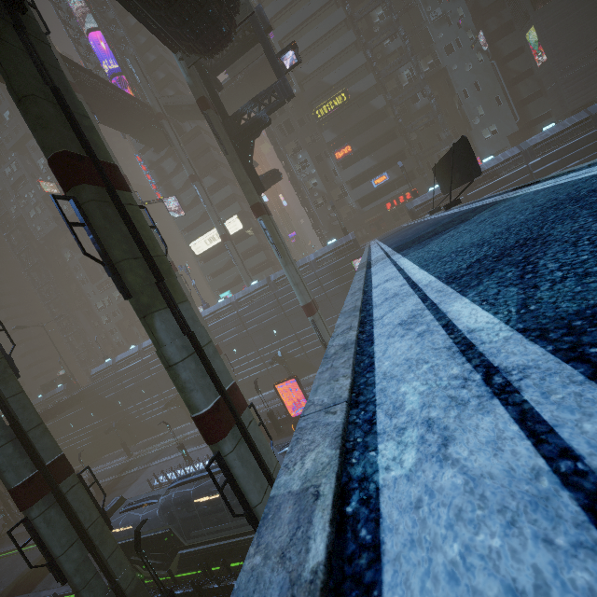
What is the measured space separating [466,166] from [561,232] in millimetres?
15471

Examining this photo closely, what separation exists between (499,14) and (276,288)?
4566 centimetres

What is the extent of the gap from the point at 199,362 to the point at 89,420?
55.3m

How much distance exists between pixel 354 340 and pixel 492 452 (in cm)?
153

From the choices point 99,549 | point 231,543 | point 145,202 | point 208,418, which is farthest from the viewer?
point 145,202

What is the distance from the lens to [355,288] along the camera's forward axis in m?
4.95

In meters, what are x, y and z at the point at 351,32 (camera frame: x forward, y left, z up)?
(38.84, -6.86, 34.66)

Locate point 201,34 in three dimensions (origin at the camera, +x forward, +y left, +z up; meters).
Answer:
(17.75, 5.74, 15.67)

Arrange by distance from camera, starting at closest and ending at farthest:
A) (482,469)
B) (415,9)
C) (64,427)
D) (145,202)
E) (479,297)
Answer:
(482,469)
(479,297)
(145,202)
(415,9)
(64,427)

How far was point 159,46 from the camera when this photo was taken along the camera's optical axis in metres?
49.0

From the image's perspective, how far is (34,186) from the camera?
57156 millimetres

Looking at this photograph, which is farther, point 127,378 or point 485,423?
point 127,378

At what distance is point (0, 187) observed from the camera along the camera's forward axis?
58.8m

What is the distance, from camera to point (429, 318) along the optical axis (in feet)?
6.79

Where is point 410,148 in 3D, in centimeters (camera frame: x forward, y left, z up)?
(4109, -1547, 2061)

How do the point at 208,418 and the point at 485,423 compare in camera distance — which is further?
the point at 208,418

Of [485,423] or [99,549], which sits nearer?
[485,423]

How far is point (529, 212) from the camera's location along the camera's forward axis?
3996 mm

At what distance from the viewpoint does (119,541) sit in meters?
18.1

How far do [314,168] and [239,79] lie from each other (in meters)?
14.8

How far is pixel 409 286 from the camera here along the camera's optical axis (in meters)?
3.29

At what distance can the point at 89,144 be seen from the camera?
979 cm

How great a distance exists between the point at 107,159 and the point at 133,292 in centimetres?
506
